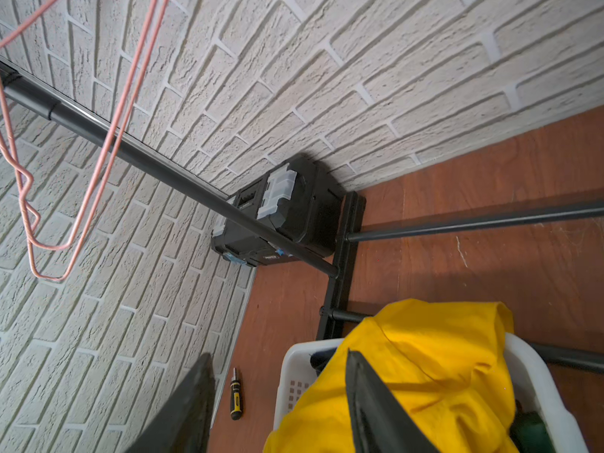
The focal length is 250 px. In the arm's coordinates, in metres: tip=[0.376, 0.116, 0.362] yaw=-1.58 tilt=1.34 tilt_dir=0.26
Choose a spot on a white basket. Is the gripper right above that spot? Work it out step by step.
White basket: at (534, 387)
Spot straight below the gripper: (495, 429)
Error right in the picture: about 0.036 m
Error up in the picture: about 0.025 m
Picture right, in the arm's axes = (cos(yaw), sin(yaw)) = (cos(-1.58), sin(-1.58)) = (-0.009, -1.000)
Picture up, in the arm's axes = (-sin(yaw), cos(yaw)) = (1.000, -0.009)
Move = error right * picture right + error up * picture up = 0.036 * (-0.009, -1.000) + 0.025 * (1.000, -0.009) = (0.025, -0.036) m
Goal = tip + move = (0.376, 0.116) + (0.025, -0.036) = (0.401, 0.080) m
Length of the move = sqrt(0.025^2 + (-0.036)^2) = 0.044 m
Lined up (within 0.02 m)? 0.044 >= 0.02, so no
